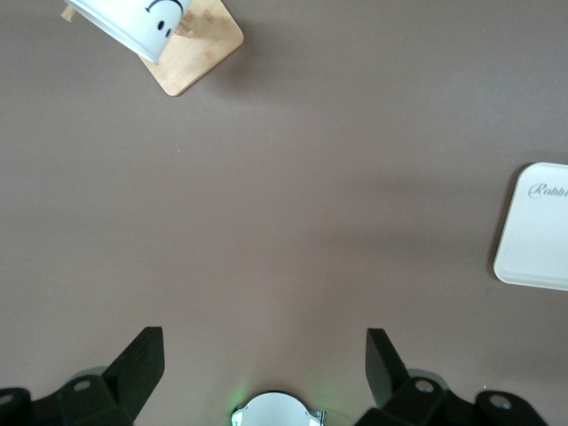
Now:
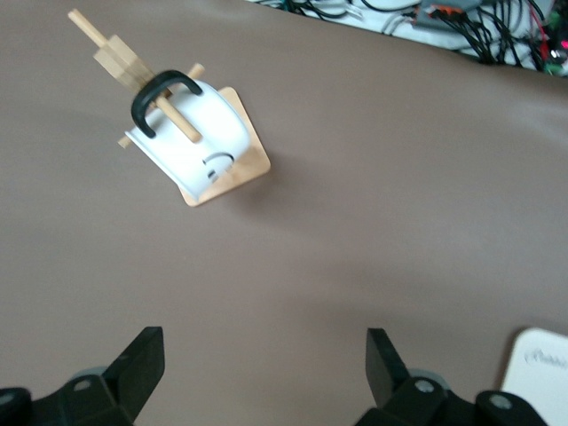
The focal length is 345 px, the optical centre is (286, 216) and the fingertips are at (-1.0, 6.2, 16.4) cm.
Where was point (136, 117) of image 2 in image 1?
out of view
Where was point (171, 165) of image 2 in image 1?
[112, 18]
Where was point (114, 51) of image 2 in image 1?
out of view
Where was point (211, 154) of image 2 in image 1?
[152, 0]
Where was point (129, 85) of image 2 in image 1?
out of view
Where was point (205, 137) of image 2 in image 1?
out of view
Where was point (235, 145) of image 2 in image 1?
out of view
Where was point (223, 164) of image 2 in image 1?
[172, 13]
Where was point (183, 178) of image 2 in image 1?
[129, 31]
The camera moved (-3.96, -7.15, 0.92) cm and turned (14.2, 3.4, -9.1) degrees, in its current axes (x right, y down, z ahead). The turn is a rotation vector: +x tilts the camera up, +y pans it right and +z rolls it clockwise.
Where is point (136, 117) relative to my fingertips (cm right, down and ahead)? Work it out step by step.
Same point in image 1: out of view, so can't triangulate
Depth by eye ~ 28.3 cm
Right of the camera ~ -12.5 cm
Down from the camera ~ -8.2 cm
Offset = (right, down, depth) - fingertips = (-12.5, -8.2, 28.3) - (-1.0, 6.2, 16.4) = (-11.5, -14.4, 11.9) cm
Is that point where the fingertips would close? no
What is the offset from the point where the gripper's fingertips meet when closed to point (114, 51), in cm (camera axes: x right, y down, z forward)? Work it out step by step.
Same point in image 1: out of view, so can't triangulate
Depth by eye ~ 26.3 cm
Right of the camera ~ -13.3 cm
Down from the camera ~ -12.7 cm
Offset = (right, down, depth) - fingertips = (-13.3, -12.7, 26.3) - (-1.0, 6.2, 16.4) = (-12.3, -18.9, 9.9) cm
Is that point where the fingertips would close? no
